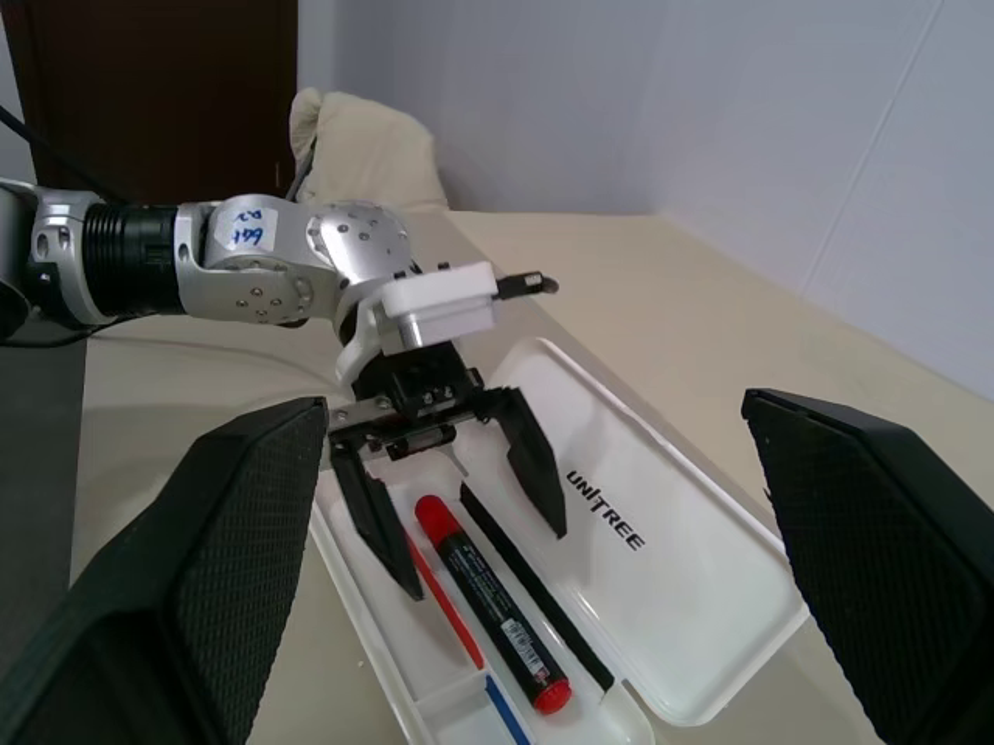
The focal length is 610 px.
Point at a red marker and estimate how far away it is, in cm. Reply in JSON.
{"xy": [525, 655], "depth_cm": 27.7}
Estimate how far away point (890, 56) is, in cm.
66.3
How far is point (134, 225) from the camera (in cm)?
28.8
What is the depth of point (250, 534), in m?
0.070
